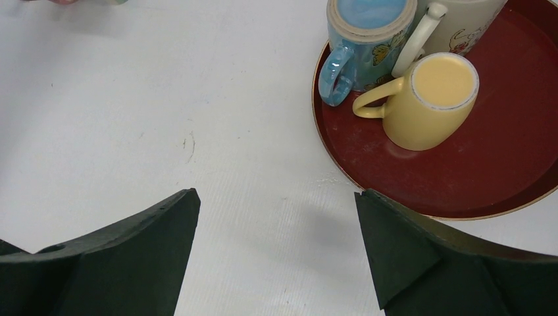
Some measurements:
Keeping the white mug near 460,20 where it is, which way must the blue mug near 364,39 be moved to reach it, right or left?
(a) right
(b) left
(a)
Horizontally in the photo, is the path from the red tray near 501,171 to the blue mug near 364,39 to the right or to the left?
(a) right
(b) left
(b)
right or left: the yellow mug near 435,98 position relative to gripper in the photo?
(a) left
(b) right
(b)
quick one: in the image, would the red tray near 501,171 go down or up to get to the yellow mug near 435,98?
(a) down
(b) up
(b)
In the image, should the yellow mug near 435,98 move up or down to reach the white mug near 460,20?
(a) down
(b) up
(b)
